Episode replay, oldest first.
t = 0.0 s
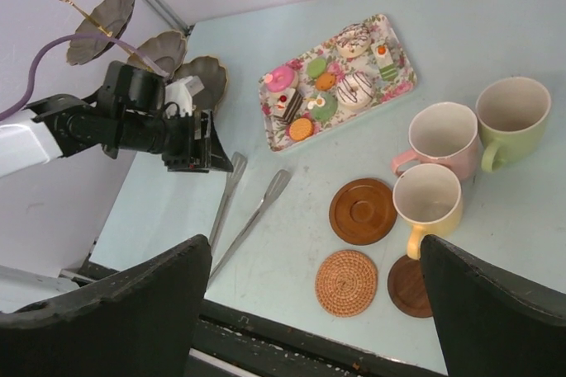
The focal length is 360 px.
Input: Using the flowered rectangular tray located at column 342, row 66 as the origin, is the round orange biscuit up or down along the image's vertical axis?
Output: down
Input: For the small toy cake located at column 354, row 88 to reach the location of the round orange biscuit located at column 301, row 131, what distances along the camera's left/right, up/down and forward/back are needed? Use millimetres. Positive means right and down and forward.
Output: [-97, 69, 39]
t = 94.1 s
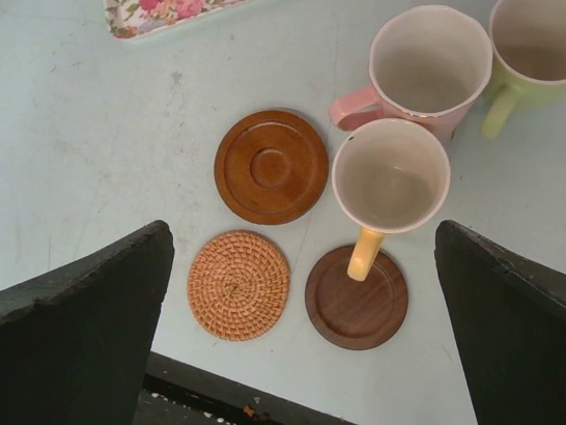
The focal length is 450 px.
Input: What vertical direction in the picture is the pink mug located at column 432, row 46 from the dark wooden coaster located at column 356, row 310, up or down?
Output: up
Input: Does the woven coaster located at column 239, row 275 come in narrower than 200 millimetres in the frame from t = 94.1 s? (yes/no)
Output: Yes.
